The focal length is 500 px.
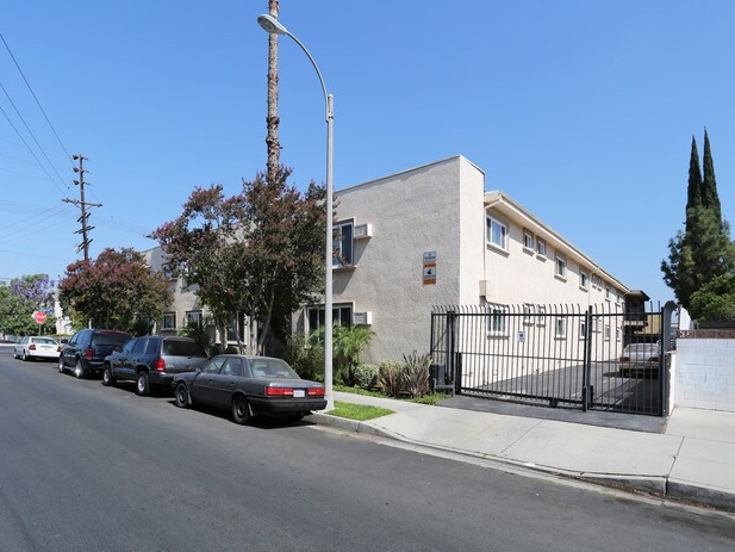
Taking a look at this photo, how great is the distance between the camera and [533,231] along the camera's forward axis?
19.1 metres

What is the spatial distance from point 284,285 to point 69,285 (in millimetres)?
15988

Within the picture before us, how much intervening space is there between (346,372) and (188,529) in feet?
34.1

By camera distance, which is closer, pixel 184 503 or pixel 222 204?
pixel 184 503

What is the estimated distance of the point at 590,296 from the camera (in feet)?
91.0

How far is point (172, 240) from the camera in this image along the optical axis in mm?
14437

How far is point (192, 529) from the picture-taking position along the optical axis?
14.7 feet

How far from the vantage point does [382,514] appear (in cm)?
507

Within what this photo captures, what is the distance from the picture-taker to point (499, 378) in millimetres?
15065

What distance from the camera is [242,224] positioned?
46.5 feet

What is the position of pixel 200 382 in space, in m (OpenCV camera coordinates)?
(-3.69, 2.35, 11.03)

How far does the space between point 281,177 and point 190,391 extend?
6.66m

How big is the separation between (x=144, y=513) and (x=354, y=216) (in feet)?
40.9

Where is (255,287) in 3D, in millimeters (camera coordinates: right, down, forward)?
(-3134, 334, 13951)

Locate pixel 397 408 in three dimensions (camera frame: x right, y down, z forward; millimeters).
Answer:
(663, 2948, 11139)

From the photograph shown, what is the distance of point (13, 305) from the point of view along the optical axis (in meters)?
67.2

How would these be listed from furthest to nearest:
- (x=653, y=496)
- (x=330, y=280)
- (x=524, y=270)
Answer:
(x=524, y=270), (x=330, y=280), (x=653, y=496)

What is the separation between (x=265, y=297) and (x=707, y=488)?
11.1 m

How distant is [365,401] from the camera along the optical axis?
12.0 meters

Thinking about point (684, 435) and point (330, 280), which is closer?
point (684, 435)

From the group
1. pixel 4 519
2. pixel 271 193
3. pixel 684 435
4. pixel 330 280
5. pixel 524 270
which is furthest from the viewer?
pixel 524 270

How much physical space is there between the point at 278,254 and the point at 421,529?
31.5ft
